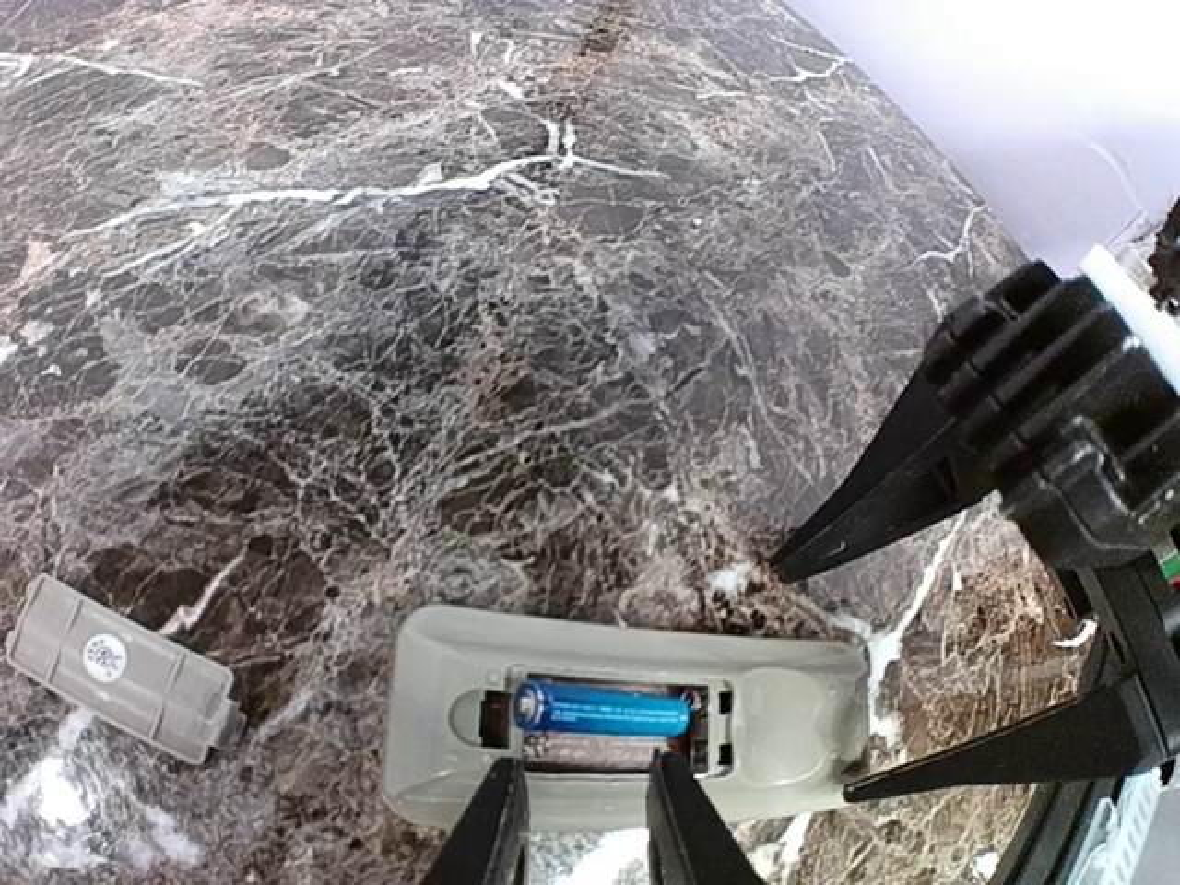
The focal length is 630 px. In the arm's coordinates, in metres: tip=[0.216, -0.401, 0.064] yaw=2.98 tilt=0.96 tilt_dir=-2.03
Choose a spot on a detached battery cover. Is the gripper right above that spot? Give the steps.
Detached battery cover: pixel (161, 692)
Going straight down, the gripper lands at: (533, 775)
Offset right in the picture ≈ -0.082 m
Offset up in the picture ≈ 0.010 m
Picture right, in the arm's axes = (cos(yaw), sin(yaw)) = (cos(2.98), sin(2.98)) = (-0.987, 0.161)
Picture up, in the arm's axes = (-sin(yaw), cos(yaw)) = (-0.161, -0.987)
Move = offset right × picture right + offset up × picture up = -0.082 × (-0.987, 0.161) + 0.010 × (-0.161, -0.987) = (0.079, -0.023) m
Goal = tip + move = (0.216, -0.401) + (0.079, -0.023) = (0.295, -0.424) m
Distance to move = √(0.079² + (-0.023)²) = 0.082 m
Lined up (within 0.02 m)? 0.082 ≥ 0.02, so no
